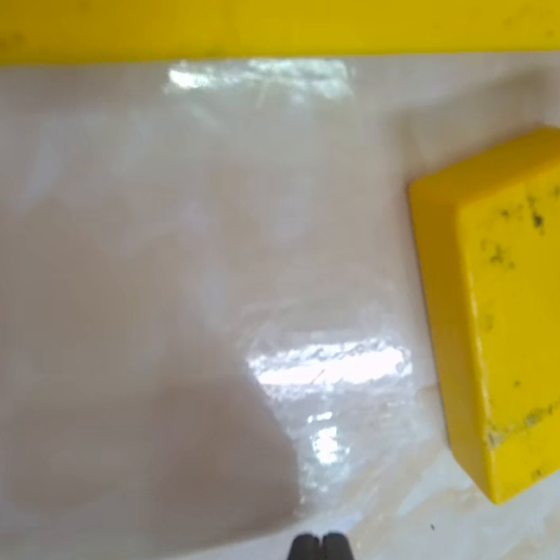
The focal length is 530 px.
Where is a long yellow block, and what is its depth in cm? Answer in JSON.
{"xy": [512, 215], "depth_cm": 7.9}
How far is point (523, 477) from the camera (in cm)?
10.0
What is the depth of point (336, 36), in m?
0.061
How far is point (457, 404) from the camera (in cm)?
9.8
